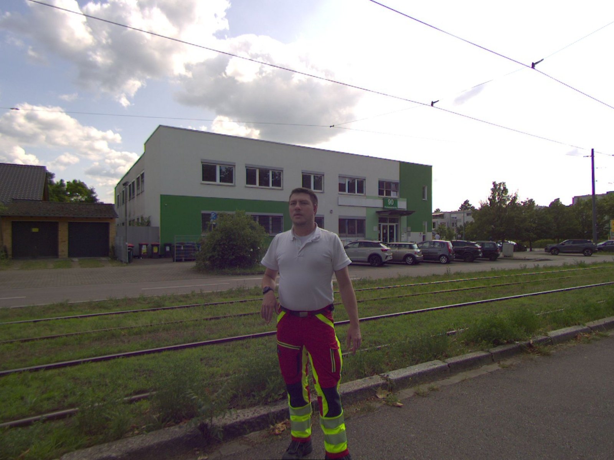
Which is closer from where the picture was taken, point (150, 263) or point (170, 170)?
point (150, 263)

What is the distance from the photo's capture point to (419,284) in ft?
36.6

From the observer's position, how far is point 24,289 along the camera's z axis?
1127 cm

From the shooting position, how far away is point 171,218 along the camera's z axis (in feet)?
90.5

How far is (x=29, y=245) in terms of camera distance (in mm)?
23236

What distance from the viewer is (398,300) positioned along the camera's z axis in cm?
846

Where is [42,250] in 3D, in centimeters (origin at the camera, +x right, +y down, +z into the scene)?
(-1664, 124, 2364)

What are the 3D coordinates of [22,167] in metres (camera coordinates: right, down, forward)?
(-23.41, -4.97, 30.91)

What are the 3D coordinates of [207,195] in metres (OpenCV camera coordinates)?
(-7.64, -2.57, 29.06)

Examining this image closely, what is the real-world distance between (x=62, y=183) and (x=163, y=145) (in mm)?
20611

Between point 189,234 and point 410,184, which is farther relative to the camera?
point 410,184

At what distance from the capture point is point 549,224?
4700cm

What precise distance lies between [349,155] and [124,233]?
21116 millimetres

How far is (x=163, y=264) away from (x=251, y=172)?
18073 mm

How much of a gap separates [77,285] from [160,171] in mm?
15926

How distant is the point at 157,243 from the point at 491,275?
2204 centimetres

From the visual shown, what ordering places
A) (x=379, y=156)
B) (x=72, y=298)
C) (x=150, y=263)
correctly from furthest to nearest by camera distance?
(x=379, y=156)
(x=150, y=263)
(x=72, y=298)

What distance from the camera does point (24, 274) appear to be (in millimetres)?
15871

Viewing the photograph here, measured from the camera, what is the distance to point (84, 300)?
8250 mm

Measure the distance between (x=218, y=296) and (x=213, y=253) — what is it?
9.23m

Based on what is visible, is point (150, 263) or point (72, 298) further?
point (150, 263)

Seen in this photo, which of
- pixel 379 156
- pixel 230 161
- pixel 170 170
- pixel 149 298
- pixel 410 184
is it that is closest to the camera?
pixel 149 298

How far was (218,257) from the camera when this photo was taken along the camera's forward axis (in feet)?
59.4
